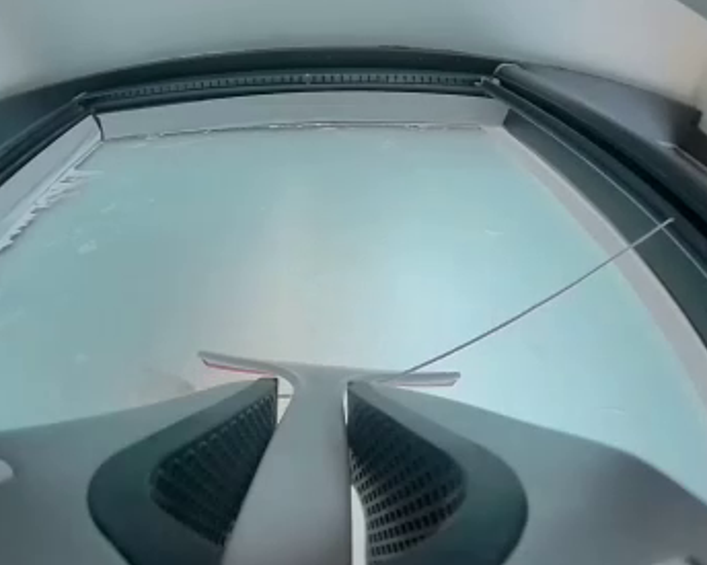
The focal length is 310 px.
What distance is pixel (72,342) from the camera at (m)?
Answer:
Roughly 0.200 meters from the viewpoint.
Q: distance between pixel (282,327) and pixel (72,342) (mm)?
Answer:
It's about 180 millimeters.
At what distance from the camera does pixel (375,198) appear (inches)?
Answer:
Around 13.4 inches.
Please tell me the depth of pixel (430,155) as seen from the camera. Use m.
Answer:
Somewhere near 0.415 meters.
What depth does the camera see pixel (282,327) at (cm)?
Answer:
Close to 22.6 centimeters.
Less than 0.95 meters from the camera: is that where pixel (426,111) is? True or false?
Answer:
true
